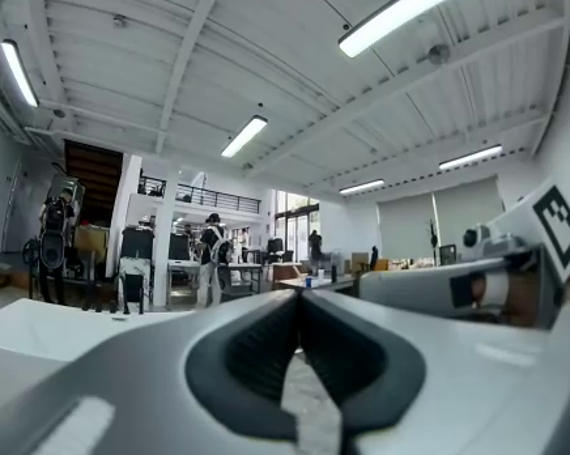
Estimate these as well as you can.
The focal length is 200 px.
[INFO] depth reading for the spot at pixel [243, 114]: 2.39 m.
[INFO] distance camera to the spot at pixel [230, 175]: 4.04 m.
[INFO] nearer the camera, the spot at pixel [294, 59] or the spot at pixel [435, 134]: The spot at pixel [294, 59].
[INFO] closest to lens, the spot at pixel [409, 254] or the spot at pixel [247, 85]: The spot at pixel [247, 85].
